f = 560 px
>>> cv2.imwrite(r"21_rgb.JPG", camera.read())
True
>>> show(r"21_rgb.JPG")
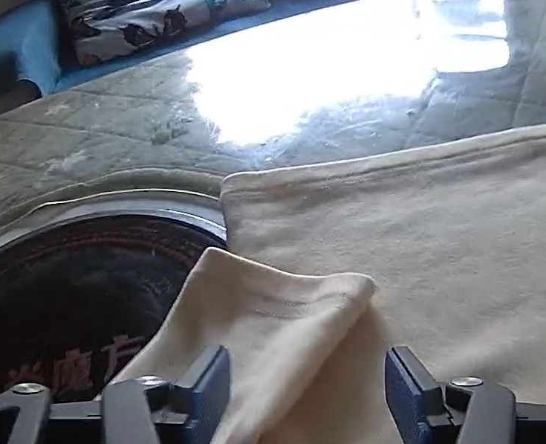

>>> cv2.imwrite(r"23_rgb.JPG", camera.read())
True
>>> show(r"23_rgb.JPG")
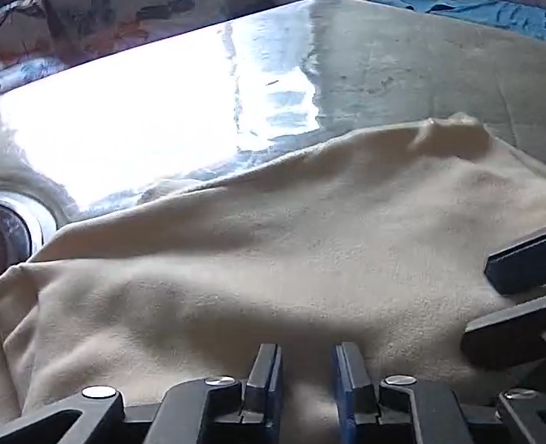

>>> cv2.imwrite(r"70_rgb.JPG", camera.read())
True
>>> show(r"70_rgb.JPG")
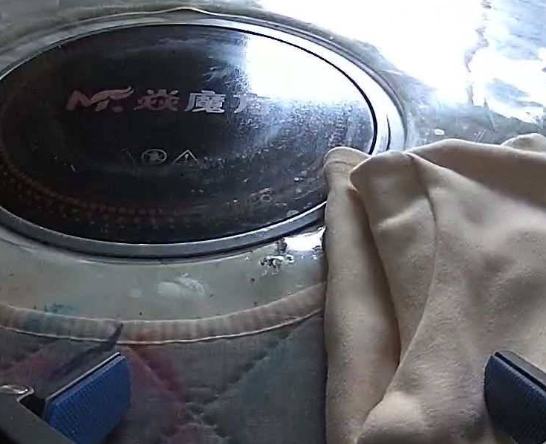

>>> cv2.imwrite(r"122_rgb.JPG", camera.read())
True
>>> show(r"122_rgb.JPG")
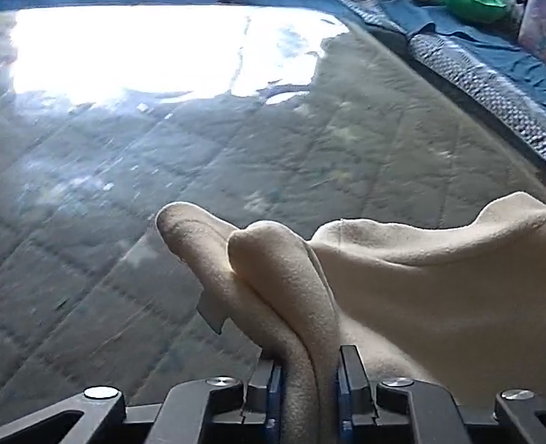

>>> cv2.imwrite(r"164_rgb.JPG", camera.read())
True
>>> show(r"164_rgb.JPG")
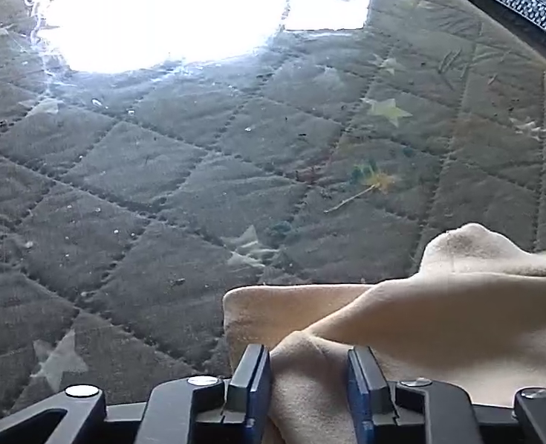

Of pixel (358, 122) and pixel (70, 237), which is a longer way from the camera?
pixel (358, 122)

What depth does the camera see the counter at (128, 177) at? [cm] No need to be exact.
~25 cm

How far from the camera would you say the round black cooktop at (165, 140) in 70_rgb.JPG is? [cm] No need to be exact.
~26 cm

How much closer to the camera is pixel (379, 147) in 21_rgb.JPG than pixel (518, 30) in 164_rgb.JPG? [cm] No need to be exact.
107 cm

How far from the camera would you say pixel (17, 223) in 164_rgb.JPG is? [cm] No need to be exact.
~23 cm

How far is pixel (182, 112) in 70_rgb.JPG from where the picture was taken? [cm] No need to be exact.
~29 cm

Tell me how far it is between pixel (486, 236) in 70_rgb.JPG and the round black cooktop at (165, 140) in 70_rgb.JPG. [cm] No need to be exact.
~16 cm

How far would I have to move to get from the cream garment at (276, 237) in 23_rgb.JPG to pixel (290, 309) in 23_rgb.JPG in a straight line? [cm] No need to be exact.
~5 cm

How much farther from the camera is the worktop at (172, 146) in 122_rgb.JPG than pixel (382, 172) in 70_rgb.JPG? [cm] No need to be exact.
16 cm

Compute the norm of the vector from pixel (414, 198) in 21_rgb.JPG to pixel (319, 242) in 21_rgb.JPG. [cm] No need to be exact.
~5 cm

